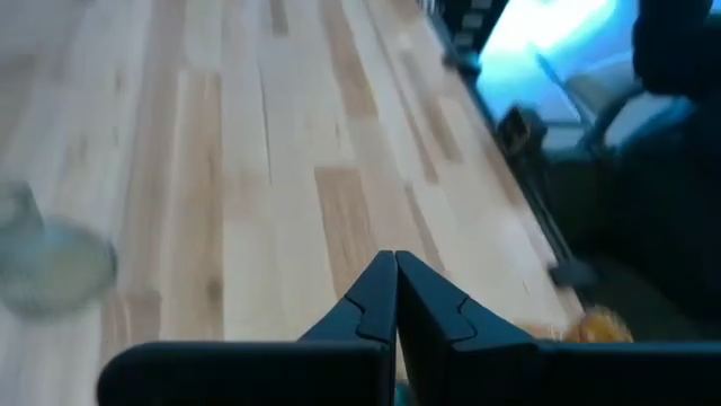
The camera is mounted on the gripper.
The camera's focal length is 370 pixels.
the spot at (x=123, y=33) z-depth: 18 inches
the spot at (x=469, y=247) z-depth: 15 inches
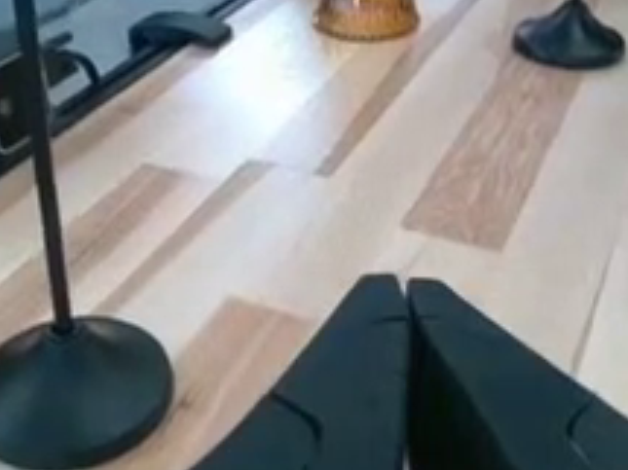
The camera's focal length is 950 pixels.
the spot at (x=240, y=56) z-depth: 22 inches
the spot at (x=65, y=185) z-depth: 17 inches
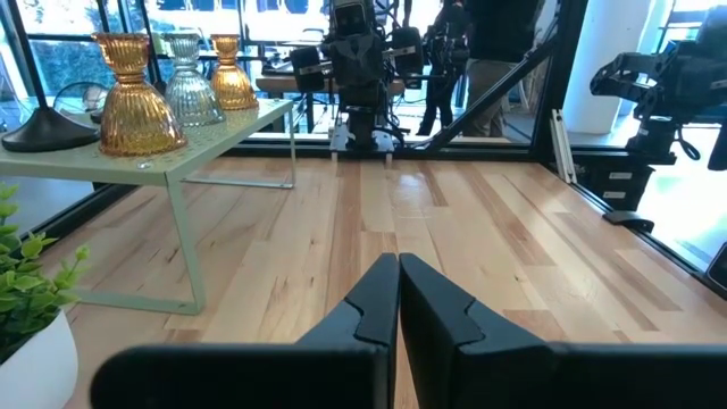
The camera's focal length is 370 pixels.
the spot at (x=237, y=215) z-depth: 21 inches
the spot at (x=596, y=56) z-depth: 118 inches
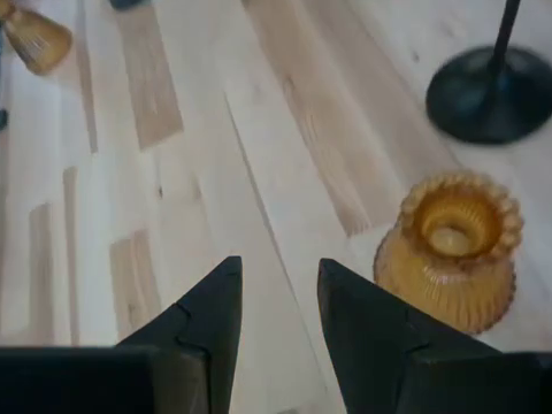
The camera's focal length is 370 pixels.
the spot at (x=491, y=120) z-depth: 9 inches
the spot at (x=414, y=38) z-depth: 11 inches
